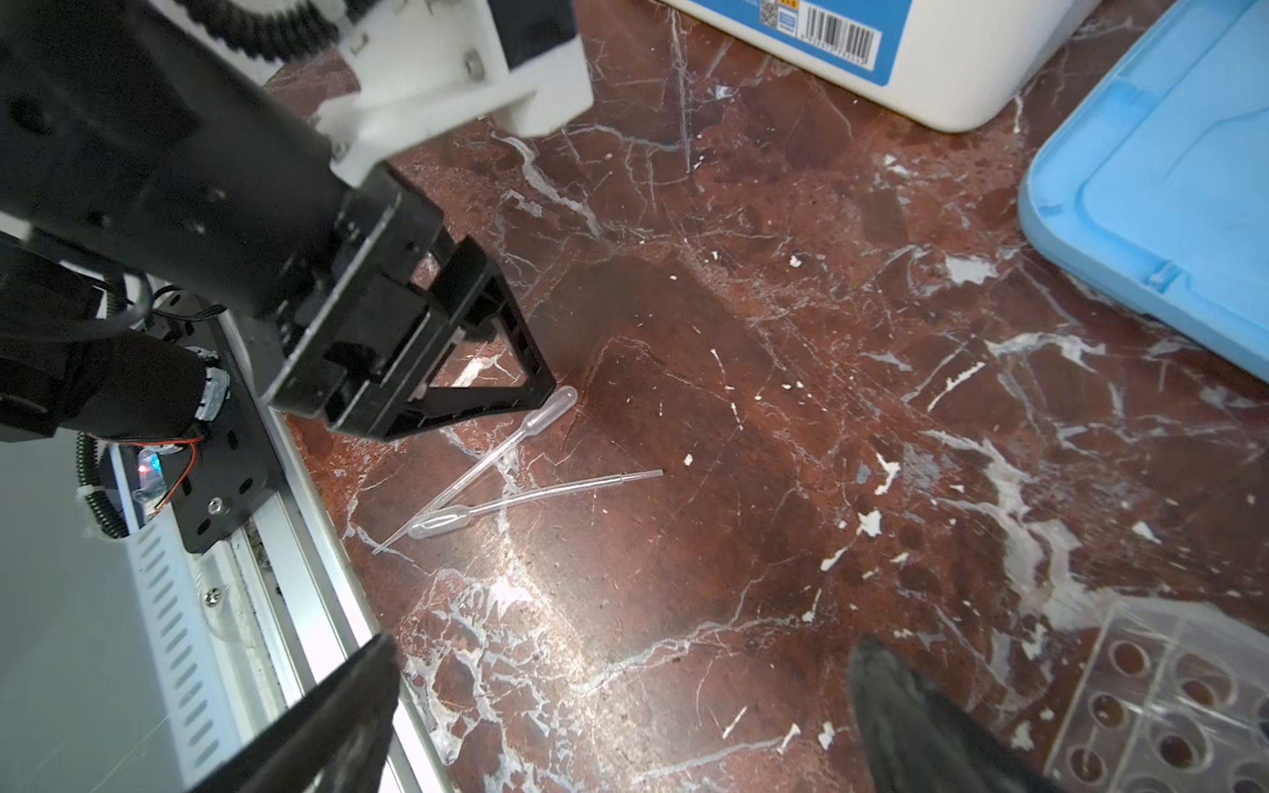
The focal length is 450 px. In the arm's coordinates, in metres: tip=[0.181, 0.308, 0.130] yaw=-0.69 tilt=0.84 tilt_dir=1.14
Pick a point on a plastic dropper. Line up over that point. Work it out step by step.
Plastic dropper: pixel (443, 521)
Spot straight below the gripper: (686, 605)
Offset right in the picture ≈ -0.127 m
Offset up in the picture ≈ 0.038 m
Picture right, in the arm's axes = (cos(yaw), sin(yaw)) = (cos(-0.69), sin(-0.69)) = (0.771, -0.637)
Picture up, in the arm's axes = (-sin(yaw), cos(yaw)) = (0.637, 0.771)
Move = offset right · picture right + offset up · picture up = -0.127 · (0.771, -0.637) + 0.038 · (0.637, 0.771) = (-0.074, 0.110) m
Target = tip + move = (0.181, 0.308) + (-0.074, 0.110) = (0.107, 0.418) m
Distance to move = √((-0.074)² + 0.110²) = 0.133 m
Lined up before the move (within 0.02 m)? 0.133 ≥ 0.02, so no
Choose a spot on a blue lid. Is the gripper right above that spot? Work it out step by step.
Blue lid: pixel (1143, 205)
Spot straight below the gripper: (686, 605)
Offset right in the picture ≈ 0.211 m
Offset up in the picture ≈ 0.156 m
Picture right, in the arm's axes = (cos(yaw), sin(yaw)) = (cos(-0.69), sin(-0.69)) = (0.771, -0.637)
Picture up, in the arm's axes = (-sin(yaw), cos(yaw)) = (0.637, 0.771)
Move = offset right · picture right + offset up · picture up = 0.211 · (0.771, -0.637) + 0.156 · (0.637, 0.771) = (0.262, -0.014) m
Target = tip + move = (0.181, 0.308) + (0.262, -0.014) = (0.443, 0.294) m
Distance to move = √(0.262² + (-0.014)²) = 0.262 m
Lined up (within 0.02 m)? 0.262 ≥ 0.02, so no
